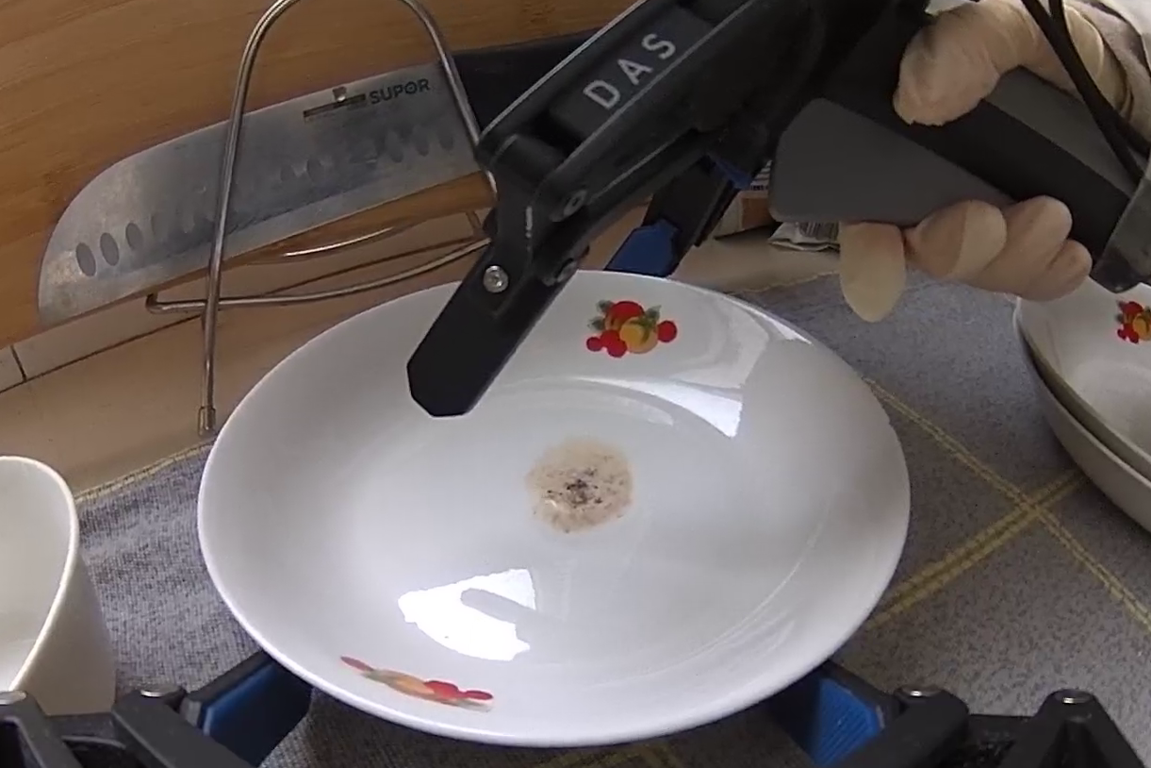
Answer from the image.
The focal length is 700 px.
How wide must the gripper open to fit around the brown speckled stain? I need it in cm. Roughly is fine. Format: JSON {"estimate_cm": 3}
what's the real distance the grey checked cloth @ (x=972, y=505) to the white plate @ (x=453, y=560)
I need it in cm. Roughly is fine. Format: JSON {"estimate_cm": 16}
